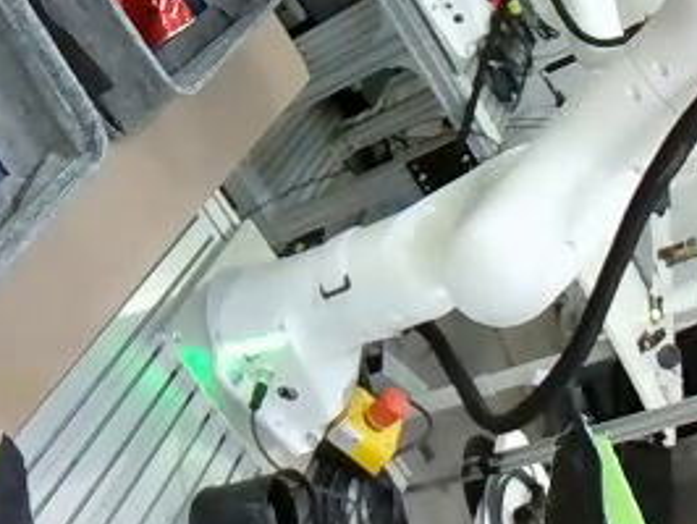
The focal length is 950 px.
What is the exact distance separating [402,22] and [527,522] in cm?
105.1

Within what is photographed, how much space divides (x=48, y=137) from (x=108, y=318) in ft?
0.462

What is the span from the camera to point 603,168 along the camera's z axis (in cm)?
77.6

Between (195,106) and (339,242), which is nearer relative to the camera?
(195,106)

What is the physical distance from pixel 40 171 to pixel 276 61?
1.408 feet

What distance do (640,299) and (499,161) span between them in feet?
5.285

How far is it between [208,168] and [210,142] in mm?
33

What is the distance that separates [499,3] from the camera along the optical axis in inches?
76.19

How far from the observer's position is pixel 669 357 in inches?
93.22

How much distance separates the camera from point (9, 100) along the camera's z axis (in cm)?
63.7

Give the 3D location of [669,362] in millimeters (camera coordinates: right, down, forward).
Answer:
(833, 263, 2362)

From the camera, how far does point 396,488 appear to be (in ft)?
3.799

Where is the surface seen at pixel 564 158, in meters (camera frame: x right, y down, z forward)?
(0.184, -0.086, 0.788)

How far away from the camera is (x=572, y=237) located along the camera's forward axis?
31.12 inches

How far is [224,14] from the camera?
3.066 feet

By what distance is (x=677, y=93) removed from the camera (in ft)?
2.399

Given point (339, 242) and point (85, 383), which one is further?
point (339, 242)

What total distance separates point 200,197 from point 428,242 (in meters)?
0.215

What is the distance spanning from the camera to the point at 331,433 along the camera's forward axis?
3.502 ft

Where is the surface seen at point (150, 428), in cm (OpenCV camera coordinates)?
(-18.8, 16.2, 89.5)
